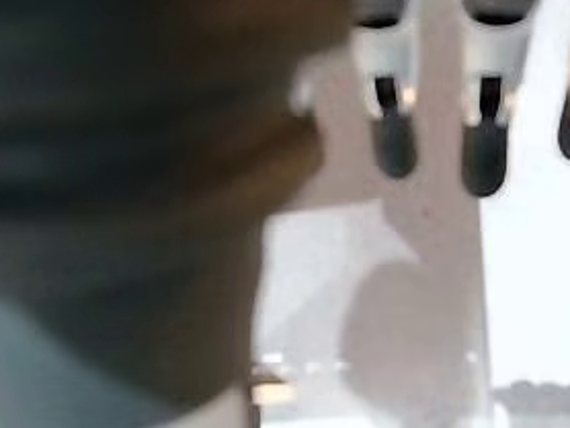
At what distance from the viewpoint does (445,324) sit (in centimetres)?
60.4

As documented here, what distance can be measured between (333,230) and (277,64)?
1.919 ft

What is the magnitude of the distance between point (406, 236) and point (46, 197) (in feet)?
1.896

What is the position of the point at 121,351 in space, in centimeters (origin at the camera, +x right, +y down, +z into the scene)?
(-2.0, 1.7, 8.2)

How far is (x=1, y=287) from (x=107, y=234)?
0.041 feet

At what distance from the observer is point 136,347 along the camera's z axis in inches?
3.23

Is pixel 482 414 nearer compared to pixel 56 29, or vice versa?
pixel 56 29

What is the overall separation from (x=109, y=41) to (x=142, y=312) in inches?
1.22

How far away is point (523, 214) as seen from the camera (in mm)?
592

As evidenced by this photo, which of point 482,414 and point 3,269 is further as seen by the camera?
point 482,414

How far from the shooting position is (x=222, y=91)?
2.88 inches

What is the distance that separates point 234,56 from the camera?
0.072 m

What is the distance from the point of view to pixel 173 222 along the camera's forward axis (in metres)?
0.076

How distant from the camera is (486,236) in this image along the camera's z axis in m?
0.601

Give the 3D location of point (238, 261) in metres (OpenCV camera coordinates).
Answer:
(-0.006, 0.006, 0.085)

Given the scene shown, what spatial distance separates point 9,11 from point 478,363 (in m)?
0.586

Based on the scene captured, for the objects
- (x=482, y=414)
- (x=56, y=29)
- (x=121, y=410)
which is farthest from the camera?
(x=482, y=414)

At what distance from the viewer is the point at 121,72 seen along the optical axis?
0.219 ft

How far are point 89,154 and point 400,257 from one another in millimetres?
577

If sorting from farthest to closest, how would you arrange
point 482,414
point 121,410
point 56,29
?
1. point 482,414
2. point 121,410
3. point 56,29

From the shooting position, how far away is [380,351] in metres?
0.625

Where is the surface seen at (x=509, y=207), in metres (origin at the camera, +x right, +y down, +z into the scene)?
(0.211, -0.008, 0.597)
